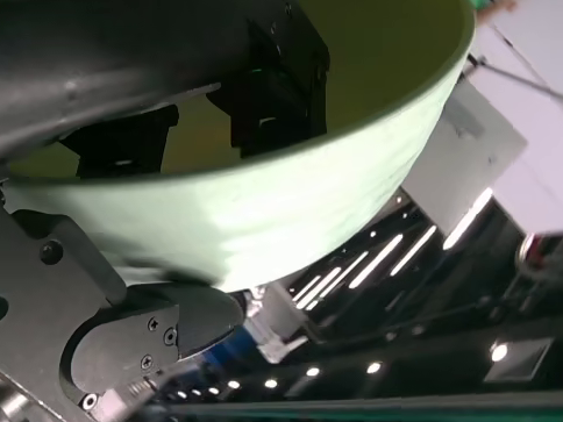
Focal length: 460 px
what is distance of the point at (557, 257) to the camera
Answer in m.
about 4.176 m

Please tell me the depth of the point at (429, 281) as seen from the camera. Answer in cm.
about 550.1 cm

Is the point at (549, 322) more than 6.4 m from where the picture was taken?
no

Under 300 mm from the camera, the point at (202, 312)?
yes

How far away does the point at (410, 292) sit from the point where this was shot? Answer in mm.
about 5596 mm

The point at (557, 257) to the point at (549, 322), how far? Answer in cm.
about 73.0 cm

